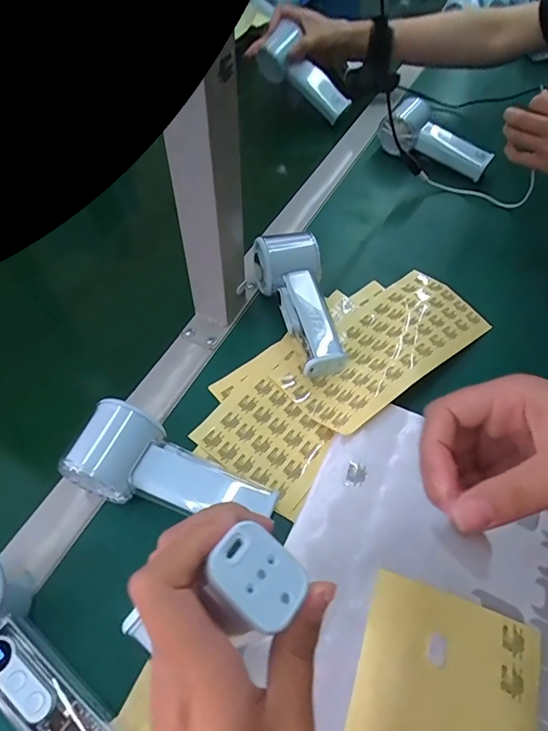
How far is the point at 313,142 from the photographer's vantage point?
2.290 ft

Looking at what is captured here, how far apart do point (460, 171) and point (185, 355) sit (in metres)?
0.445

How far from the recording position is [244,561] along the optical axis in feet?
0.579

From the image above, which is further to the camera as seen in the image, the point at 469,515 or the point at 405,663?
the point at 405,663

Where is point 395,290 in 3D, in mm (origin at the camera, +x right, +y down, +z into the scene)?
(128, -80, 467)

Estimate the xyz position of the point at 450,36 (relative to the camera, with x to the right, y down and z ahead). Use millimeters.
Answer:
(336, -627, 839)

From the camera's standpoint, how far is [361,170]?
617mm

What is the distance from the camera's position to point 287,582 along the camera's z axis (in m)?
0.177

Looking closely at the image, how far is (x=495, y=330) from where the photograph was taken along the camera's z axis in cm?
63.5

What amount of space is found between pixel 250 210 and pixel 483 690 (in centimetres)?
73.9

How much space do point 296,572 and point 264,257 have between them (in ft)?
1.015

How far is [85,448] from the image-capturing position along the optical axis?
0.309m

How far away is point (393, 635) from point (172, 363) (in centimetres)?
28.0

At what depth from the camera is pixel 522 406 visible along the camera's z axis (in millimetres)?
208

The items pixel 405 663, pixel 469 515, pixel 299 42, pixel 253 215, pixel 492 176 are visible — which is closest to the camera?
pixel 469 515

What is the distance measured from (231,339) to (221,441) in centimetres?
10.8

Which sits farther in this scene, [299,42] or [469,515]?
[299,42]

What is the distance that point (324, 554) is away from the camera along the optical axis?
0.305 metres

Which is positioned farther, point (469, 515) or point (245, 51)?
point (245, 51)

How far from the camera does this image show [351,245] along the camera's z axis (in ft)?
1.666

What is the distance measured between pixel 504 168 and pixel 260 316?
1.176 feet

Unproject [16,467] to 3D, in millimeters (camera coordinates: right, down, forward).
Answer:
(-485, 193, 832)

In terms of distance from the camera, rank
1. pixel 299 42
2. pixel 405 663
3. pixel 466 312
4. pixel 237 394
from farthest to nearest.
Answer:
pixel 299 42, pixel 466 312, pixel 237 394, pixel 405 663
